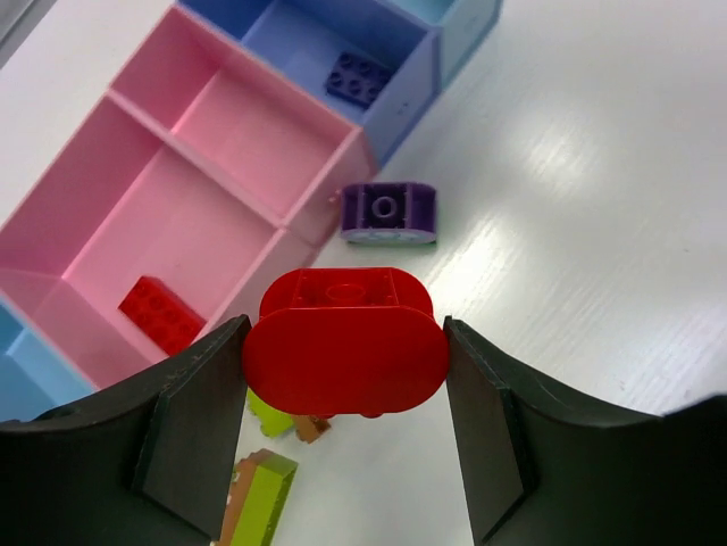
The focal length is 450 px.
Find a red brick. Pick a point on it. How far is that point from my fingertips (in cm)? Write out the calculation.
Where the fingertips would meet: pixel (347, 329), depth ~ 14.9 cm
Red brick: pixel (342, 369), depth ~ 13.6 cm
Ahead = object depth - fingertip depth = 13.6 - 14.9 = -1.3 cm
Right of the fingertips ~ -0.1 cm
Down from the fingertips ~ 1.1 cm
Straight-line distance = sqrt(ahead**2 + right**2 + down**2) = sqrt((-1.3)**2 + (-0.1)**2 + 1.1**2) = 1.7 cm
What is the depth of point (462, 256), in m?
0.313
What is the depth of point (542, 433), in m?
0.066
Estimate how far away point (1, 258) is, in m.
0.307
